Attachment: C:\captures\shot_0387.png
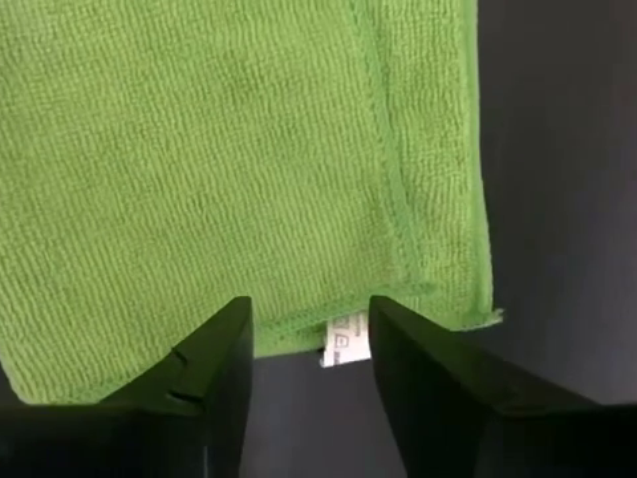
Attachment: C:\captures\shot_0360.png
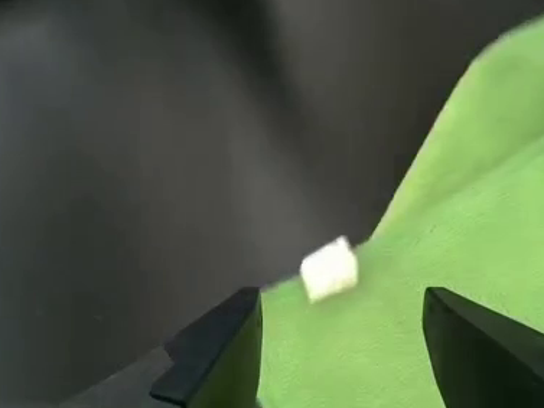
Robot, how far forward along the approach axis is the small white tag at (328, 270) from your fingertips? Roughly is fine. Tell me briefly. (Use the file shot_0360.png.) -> 4 inches ahead.
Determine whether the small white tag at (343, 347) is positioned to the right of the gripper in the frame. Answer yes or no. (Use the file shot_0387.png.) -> yes
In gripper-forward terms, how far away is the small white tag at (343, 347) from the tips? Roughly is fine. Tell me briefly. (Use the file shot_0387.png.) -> 1 inch forward.
